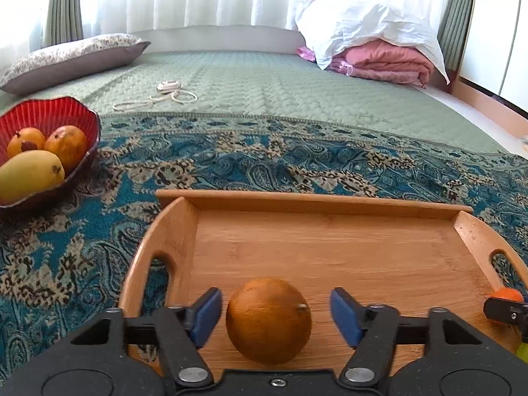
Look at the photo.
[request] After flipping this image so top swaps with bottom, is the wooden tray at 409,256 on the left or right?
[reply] right
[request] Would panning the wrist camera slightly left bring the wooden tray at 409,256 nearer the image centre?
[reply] no
